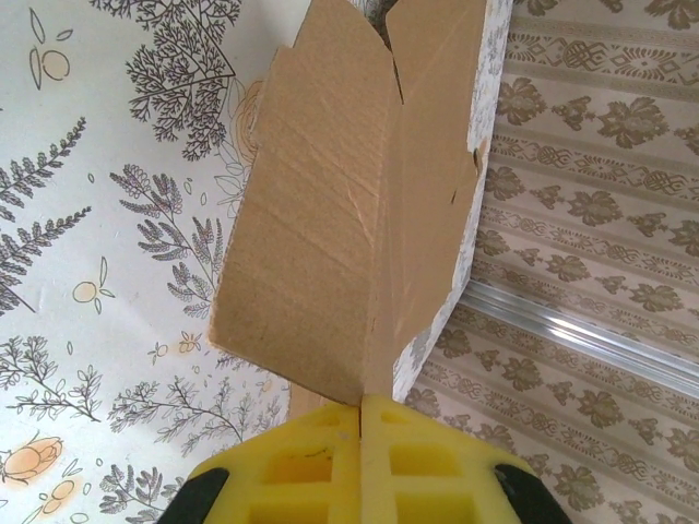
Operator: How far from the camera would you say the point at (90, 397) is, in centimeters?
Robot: 16.6 cm
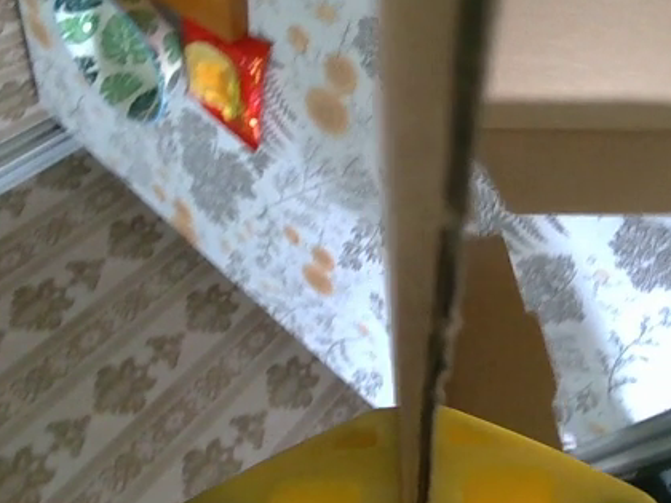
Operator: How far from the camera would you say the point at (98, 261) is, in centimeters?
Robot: 82.9 cm
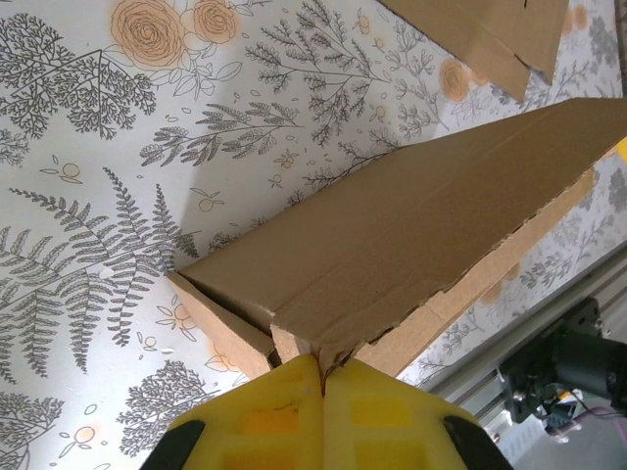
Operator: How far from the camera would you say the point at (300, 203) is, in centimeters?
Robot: 26.5 cm
